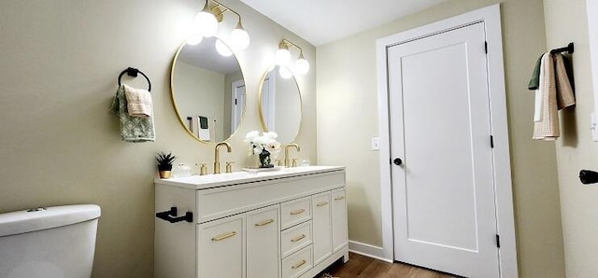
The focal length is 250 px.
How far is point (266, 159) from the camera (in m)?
2.025
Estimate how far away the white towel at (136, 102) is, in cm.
133.0
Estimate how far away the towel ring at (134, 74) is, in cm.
143.7
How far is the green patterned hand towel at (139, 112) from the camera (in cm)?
134.3
